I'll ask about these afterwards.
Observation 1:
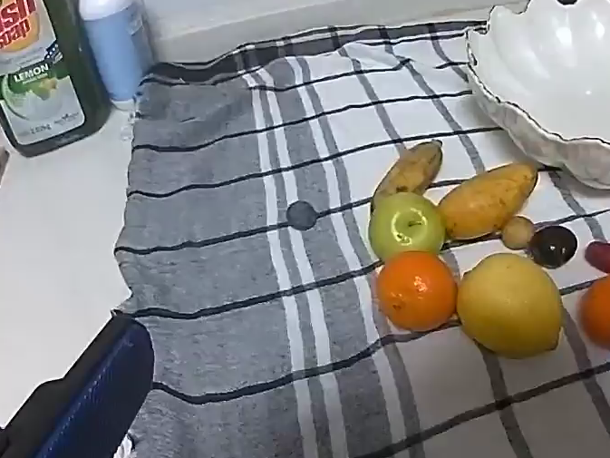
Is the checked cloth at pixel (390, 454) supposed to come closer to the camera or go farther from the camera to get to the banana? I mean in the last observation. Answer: farther
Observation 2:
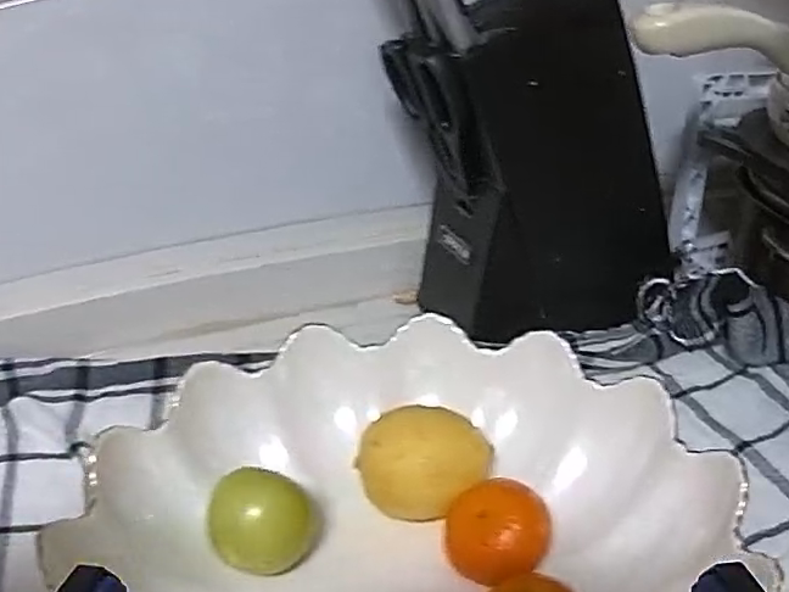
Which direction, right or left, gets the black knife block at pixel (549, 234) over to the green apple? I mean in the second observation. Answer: left
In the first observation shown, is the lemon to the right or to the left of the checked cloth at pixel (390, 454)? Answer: right
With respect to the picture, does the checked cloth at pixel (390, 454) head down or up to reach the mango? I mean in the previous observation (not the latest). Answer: up
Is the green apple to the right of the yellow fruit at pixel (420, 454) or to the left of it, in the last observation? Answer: left
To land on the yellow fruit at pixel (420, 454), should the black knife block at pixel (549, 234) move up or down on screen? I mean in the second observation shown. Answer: down
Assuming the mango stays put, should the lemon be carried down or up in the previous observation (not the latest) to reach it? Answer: up
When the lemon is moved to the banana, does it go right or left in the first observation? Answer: left
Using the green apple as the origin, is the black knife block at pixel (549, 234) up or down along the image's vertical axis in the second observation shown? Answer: up
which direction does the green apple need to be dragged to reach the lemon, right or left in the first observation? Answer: right
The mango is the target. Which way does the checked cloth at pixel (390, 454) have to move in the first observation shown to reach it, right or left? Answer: right
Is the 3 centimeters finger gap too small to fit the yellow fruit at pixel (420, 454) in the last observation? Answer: yes
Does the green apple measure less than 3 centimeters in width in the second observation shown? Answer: no
